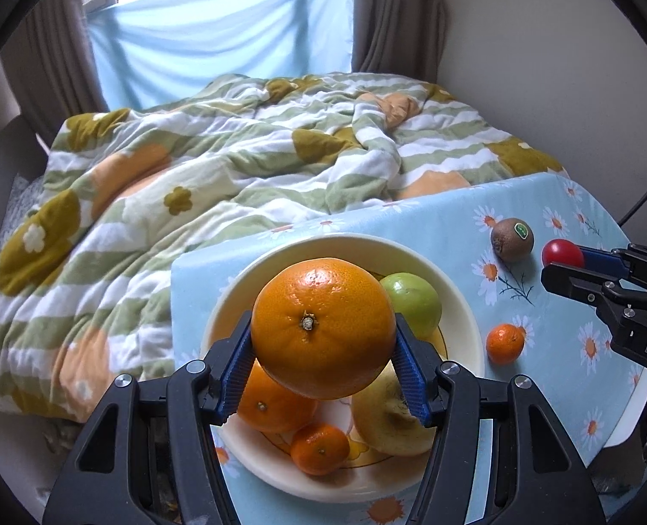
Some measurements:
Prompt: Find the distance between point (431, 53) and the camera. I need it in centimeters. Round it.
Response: I'd estimate 95 cm.

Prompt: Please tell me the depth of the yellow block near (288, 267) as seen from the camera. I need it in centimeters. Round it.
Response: I can't answer that: there isn't a yellow block in the photo.

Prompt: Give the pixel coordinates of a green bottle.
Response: I don't see the green bottle anywhere in the frame.

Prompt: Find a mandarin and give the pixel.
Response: (320, 449)

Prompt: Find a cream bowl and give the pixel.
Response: (463, 304)

